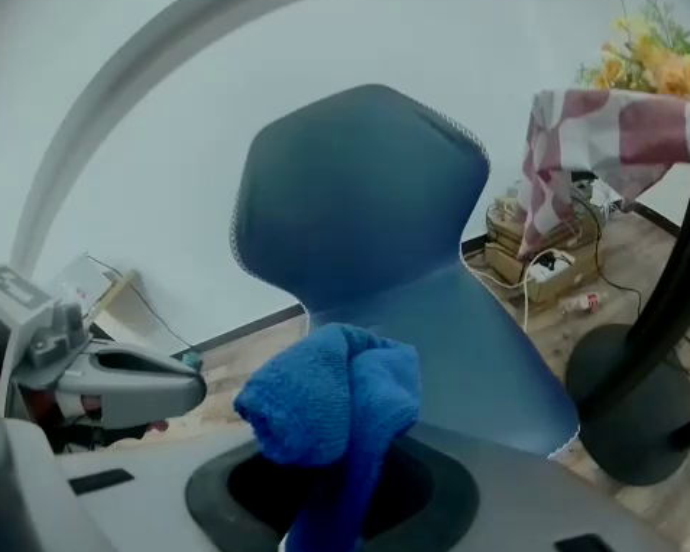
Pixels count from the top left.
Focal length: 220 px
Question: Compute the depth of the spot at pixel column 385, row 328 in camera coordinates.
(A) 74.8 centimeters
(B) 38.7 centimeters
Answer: (B) 38.7 centimeters

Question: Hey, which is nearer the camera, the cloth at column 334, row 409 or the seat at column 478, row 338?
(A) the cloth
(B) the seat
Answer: (A) the cloth

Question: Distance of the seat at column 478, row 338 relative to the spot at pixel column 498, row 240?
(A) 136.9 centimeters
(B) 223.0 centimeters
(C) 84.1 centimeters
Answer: (C) 84.1 centimeters

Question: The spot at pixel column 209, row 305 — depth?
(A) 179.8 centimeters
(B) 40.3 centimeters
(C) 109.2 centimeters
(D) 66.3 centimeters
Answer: (C) 109.2 centimeters

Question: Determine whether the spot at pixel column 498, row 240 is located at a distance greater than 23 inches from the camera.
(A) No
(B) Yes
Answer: (B) Yes

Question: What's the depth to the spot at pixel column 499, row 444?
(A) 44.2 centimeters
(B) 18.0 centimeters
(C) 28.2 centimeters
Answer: (B) 18.0 centimeters

